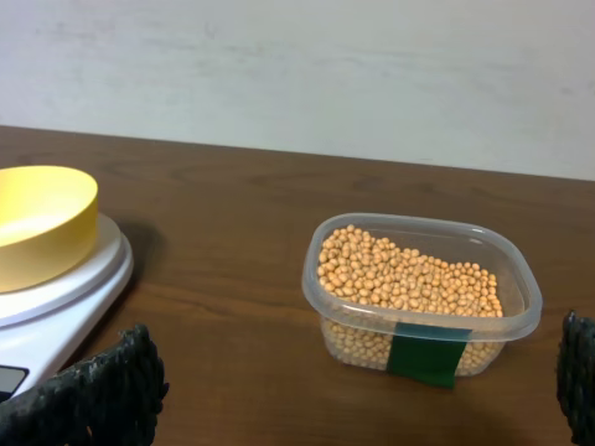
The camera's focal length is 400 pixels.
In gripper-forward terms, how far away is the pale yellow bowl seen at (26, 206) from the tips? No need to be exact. about 23 cm
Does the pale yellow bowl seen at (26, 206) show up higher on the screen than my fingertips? yes
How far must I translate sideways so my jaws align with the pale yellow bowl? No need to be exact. 27 cm left
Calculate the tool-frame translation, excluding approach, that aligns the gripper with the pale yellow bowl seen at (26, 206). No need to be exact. 27 cm left, 5 cm down
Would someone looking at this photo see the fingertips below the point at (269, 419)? no
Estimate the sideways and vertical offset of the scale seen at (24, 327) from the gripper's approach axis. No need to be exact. 22 cm left, 11 cm down
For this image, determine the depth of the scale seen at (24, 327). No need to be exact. about 27 cm
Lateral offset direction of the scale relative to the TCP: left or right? left
